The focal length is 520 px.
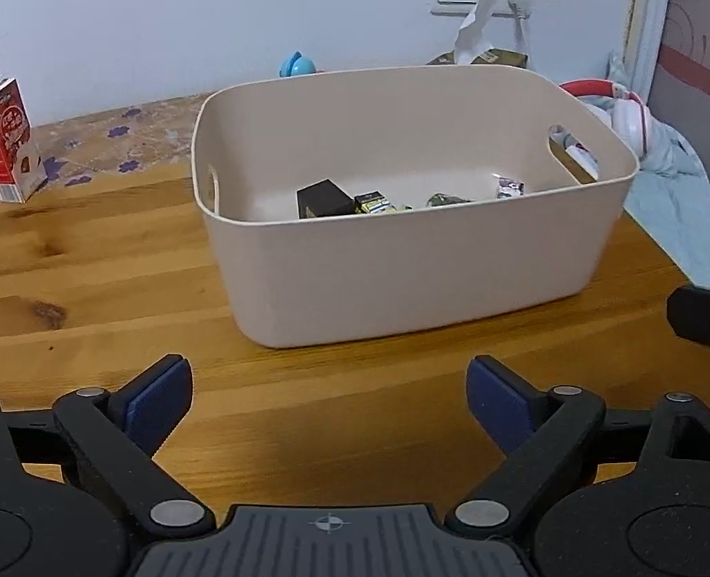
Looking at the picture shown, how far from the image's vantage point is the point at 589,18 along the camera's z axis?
28.97 inches

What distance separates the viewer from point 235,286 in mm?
303

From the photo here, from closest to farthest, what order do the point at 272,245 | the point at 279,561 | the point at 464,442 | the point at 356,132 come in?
1. the point at 279,561
2. the point at 272,245
3. the point at 464,442
4. the point at 356,132

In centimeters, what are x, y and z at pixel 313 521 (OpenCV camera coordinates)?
(-0.5, 3.1, 6.3)

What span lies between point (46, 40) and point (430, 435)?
0.686 meters

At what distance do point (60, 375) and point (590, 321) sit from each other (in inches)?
15.66

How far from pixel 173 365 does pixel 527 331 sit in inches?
11.52

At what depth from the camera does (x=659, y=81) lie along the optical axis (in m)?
0.758

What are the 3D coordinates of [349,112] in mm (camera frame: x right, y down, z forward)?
(-4, -154, 436)

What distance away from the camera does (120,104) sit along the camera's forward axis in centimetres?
66.3

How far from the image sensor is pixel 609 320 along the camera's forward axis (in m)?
0.371

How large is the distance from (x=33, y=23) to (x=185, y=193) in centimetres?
37.8

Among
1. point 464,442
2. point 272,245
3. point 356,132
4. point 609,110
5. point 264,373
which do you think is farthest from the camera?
point 609,110

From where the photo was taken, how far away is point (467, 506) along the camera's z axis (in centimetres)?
6.6

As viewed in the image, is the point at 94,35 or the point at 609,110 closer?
the point at 94,35

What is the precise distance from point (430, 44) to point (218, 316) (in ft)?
1.840

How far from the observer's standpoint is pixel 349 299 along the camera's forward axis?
0.315 meters

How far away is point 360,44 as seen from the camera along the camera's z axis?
695 millimetres

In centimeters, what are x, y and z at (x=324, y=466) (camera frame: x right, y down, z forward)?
(-1.7, 10.5, 29.3)

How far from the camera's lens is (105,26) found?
0.577 metres

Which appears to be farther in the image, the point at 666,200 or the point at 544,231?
the point at 666,200

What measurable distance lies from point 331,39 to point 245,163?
34.5cm

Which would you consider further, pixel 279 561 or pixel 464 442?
pixel 464 442
